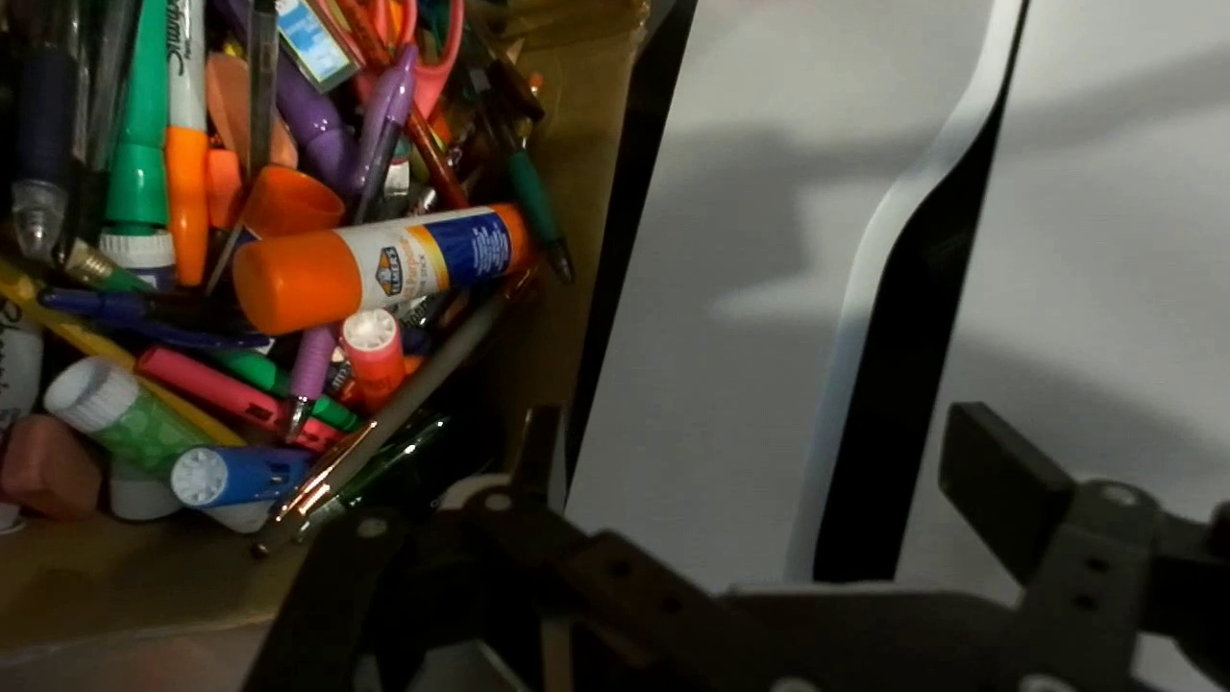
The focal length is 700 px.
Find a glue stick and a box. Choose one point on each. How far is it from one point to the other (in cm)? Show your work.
Glue stick: pixel (322, 275), depth: about 20.3 cm
Box: pixel (104, 578), depth: about 20.0 cm
Gap in the image plane: about 10.5 cm
Depth gap = 20.3 - 20.0 = 0.3 cm
Distance = sqrt(gap in the image plane^2 + depth gap^2) = sqrt(10.5^2 + 0.3^2) = 10.5 cm
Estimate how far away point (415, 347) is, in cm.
25.8
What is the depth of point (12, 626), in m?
0.173
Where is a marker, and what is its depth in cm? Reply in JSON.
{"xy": [189, 208], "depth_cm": 22.6}
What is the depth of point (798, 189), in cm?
20.3
